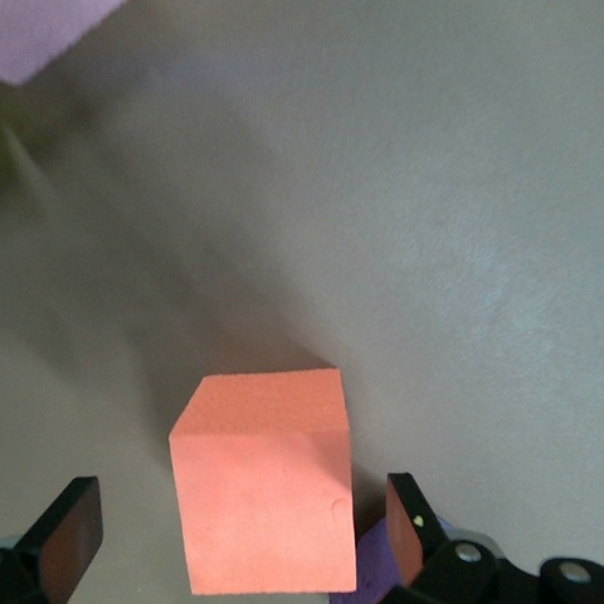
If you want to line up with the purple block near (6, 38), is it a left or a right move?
left
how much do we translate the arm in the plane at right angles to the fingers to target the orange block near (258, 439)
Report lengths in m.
right by 0.005 / up by 0.018
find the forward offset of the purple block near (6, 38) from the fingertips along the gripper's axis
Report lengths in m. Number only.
0.022
